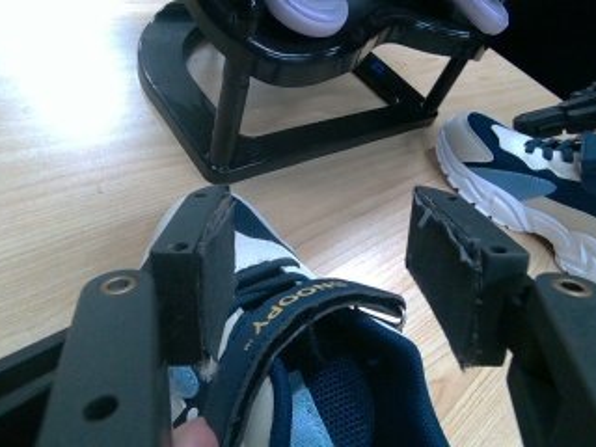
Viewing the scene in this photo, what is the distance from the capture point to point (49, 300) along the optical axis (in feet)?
0.669

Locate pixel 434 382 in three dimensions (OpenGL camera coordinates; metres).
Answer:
(0.081, -0.094, -0.238)

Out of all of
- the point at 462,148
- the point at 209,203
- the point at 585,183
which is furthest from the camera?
the point at 462,148

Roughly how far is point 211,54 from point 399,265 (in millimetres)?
265

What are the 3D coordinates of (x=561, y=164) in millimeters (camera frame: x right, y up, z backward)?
(205, 46, -314)

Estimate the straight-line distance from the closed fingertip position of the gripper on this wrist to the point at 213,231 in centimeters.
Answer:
3.6

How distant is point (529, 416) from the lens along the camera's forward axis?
2.71 inches

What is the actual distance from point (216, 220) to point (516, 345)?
67 millimetres

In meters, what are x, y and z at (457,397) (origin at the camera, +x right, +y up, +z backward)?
(0.093, -0.102, -0.236)

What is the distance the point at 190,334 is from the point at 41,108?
0.277m

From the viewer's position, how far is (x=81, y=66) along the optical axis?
32.4 cm

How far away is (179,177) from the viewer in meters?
0.280

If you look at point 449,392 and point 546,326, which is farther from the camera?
point 449,392

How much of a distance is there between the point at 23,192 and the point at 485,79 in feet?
1.794

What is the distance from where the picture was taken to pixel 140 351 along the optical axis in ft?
0.190

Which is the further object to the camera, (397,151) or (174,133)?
(397,151)

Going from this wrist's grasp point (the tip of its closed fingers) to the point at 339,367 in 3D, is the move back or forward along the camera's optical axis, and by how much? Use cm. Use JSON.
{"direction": "forward", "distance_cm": 5.0}

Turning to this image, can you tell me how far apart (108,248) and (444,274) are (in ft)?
0.649

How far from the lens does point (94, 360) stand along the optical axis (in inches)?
2.21

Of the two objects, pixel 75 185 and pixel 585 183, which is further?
pixel 585 183

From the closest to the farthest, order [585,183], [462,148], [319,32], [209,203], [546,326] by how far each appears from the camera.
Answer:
[546,326]
[209,203]
[319,32]
[585,183]
[462,148]

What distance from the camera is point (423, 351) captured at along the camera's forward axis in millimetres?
249

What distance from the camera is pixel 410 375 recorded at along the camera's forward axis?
0.138 m

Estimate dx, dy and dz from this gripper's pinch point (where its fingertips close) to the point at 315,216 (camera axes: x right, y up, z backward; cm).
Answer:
(0.4, 0.7, -18.2)

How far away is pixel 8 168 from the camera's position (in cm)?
24.5

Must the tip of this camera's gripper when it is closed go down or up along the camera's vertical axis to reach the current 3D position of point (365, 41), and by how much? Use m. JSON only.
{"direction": "up", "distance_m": 0.116}

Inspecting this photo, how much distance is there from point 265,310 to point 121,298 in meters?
0.074
